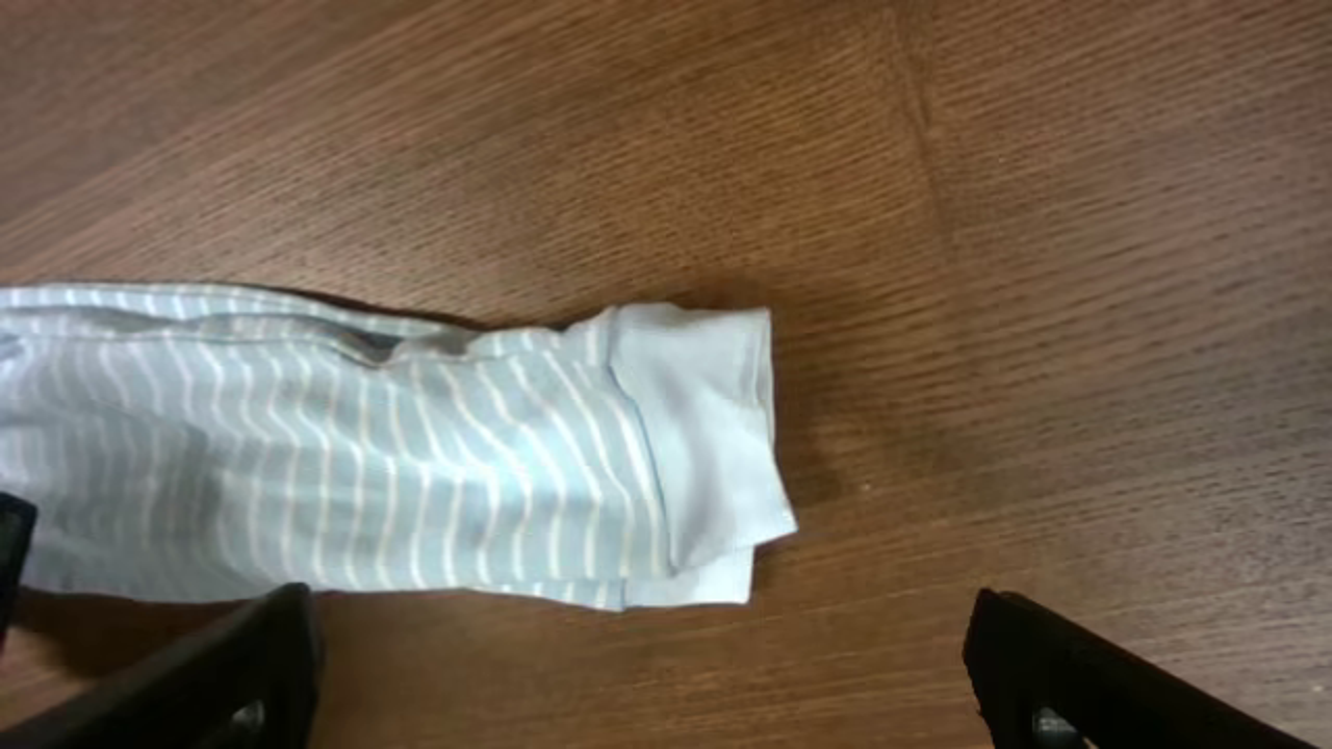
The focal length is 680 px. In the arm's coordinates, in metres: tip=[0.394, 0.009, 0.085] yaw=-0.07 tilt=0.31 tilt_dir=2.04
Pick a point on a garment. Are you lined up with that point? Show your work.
Garment: pixel (265, 437)
Going straight down, the gripper lands at: (711, 462)
Gap right in the image ≈ -0.144 m
Gap up in the image ≈ -0.005 m (measured parallel to the ground, though from here the point appears above the landing spot)
Image right, in the arm's axes = (cos(yaw), sin(yaw)) = (cos(-0.07), sin(-0.07)) = (0.998, -0.070)
Image up, in the arm's axes = (-sin(yaw), cos(yaw)) = (0.070, 0.998)
Move = gap right × image right + gap up × image up = -0.144 × (0.998, -0.070) + (-0.005) × (0.070, 0.998) = (-0.144, 0.005) m
Goal = tip + move = (0.394, 0.009) + (-0.144, 0.005) = (0.250, 0.014) m
Distance to move = √((-0.144)² + 0.005²) = 0.144 m
Lined up (within 0.02 m)? 0.144 ≥ 0.02, so no
